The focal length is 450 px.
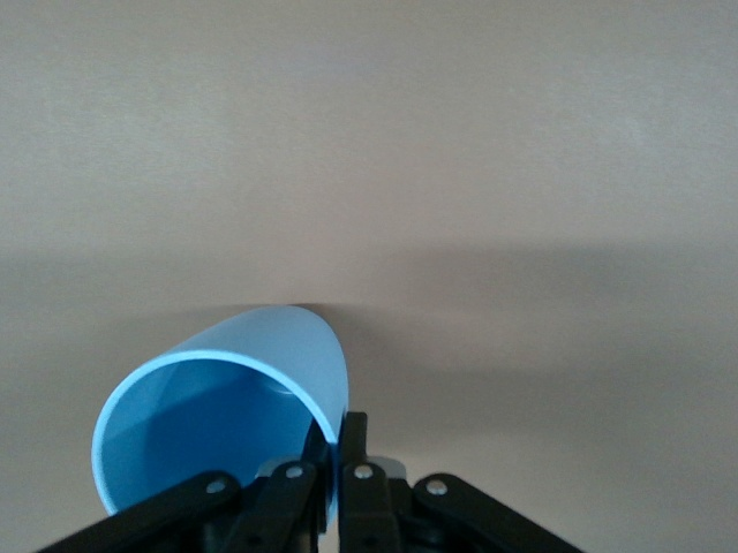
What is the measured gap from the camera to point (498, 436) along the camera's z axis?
0.250 m

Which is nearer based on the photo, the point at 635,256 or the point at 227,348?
the point at 227,348

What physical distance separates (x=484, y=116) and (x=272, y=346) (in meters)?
0.150

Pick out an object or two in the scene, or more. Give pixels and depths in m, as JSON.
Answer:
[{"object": "cup", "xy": [225, 415], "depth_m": 0.206}]

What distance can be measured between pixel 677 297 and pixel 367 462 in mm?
201

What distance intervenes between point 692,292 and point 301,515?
23.3cm

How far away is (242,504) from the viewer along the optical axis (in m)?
0.112

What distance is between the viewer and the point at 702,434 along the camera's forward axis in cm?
24.9

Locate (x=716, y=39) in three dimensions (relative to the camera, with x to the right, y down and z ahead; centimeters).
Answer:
(16.3, -11.3, 20.9)

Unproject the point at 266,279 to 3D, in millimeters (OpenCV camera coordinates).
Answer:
(-55, 1, 233)

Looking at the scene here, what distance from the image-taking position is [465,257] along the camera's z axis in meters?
0.230

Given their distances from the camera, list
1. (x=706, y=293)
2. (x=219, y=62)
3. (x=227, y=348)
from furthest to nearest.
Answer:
1. (x=706, y=293)
2. (x=219, y=62)
3. (x=227, y=348)

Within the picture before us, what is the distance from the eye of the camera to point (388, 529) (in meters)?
0.089

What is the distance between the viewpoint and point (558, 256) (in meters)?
0.230

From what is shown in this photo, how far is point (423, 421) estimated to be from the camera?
248 mm

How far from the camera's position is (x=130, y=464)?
0.477ft

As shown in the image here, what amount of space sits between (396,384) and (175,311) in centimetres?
12.4

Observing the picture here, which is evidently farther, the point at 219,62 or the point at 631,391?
the point at 631,391
